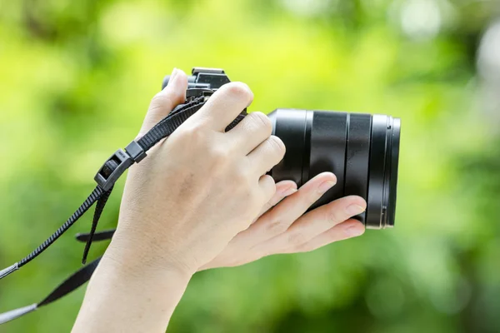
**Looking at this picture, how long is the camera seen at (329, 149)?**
168 mm

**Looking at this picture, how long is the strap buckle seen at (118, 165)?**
32 mm

